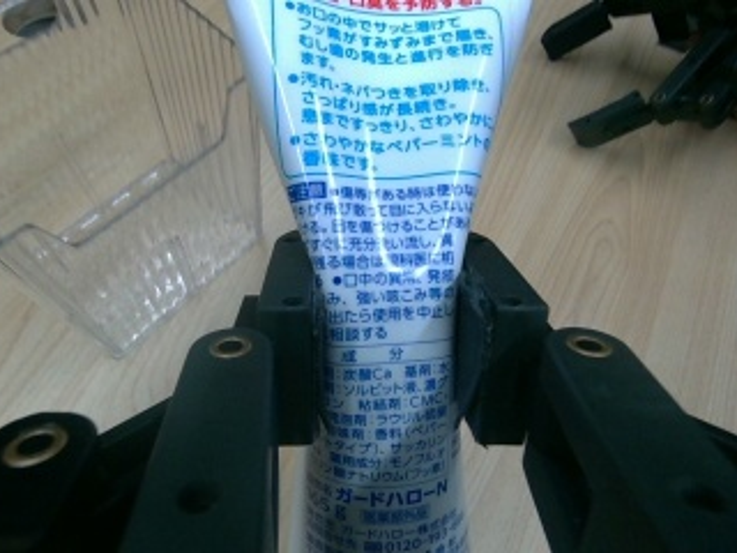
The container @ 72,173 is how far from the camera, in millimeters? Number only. 242
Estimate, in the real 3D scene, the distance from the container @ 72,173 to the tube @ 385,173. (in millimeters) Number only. 219
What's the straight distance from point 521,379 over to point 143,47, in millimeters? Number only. 229
